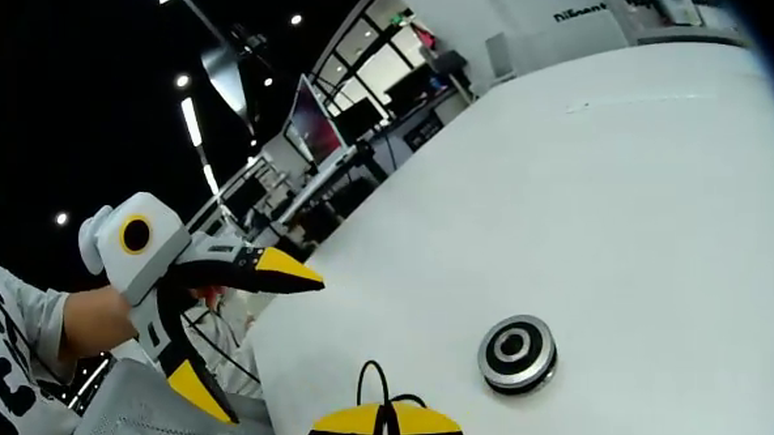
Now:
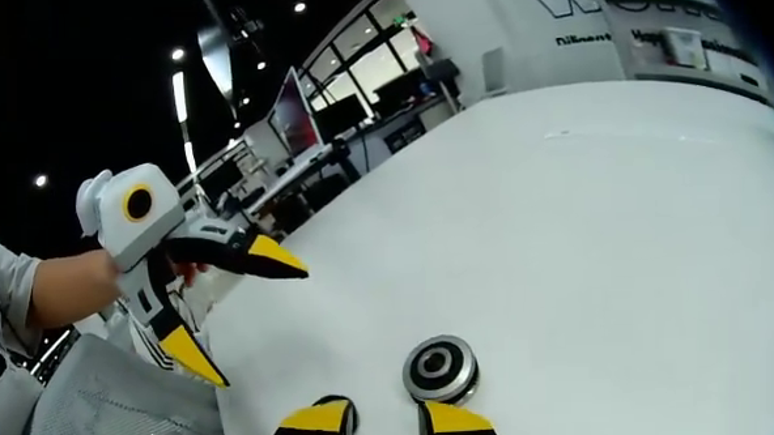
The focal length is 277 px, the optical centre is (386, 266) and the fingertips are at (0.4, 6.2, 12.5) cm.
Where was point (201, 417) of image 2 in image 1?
[251, 433]
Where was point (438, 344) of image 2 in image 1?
[515, 324]
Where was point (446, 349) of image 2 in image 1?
[523, 330]
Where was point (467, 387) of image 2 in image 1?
[547, 369]
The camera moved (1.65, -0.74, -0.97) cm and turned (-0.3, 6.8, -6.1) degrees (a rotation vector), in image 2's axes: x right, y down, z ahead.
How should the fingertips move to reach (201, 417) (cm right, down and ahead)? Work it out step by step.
Match in image 1: (251, 433)
Lens distortion: too large to triangulate
Depth: about 21.9 cm
Right of the camera: about -20.1 cm
Down from the camera: about 16.5 cm
Offset = (right, down, depth) - fingertips = (-20.1, 16.5, 21.9) - (0.4, 6.2, 12.5) = (-20.5, 10.3, 9.4) cm
If I closed now, would that point be between the fingertips? no
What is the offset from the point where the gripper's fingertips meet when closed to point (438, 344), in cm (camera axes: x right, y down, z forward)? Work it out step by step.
Match in image 1: (515, 324)
Lens distortion: too large to triangulate
Depth: about 15.3 cm
Right of the camera: about 3.0 cm
Down from the camera: about 4.5 cm
Offset = (right, down, depth) - fingertips = (3.0, 4.5, 15.3) - (0.4, 6.2, 12.5) = (2.6, -1.7, 2.8) cm
If I closed now, would that point be between the fingertips? no
